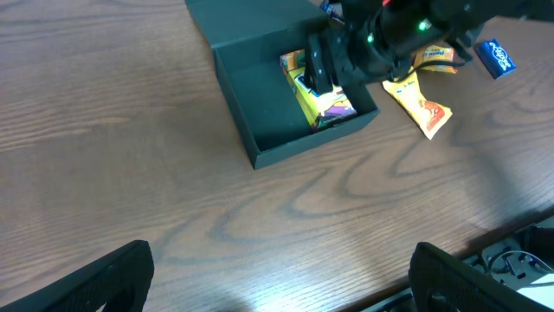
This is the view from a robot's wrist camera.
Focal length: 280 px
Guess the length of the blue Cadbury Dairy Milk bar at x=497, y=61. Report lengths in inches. 3.1 inches
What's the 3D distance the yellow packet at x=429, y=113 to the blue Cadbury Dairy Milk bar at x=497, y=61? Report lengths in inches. 8.0 inches
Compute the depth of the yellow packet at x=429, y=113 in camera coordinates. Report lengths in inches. 19.5 inches
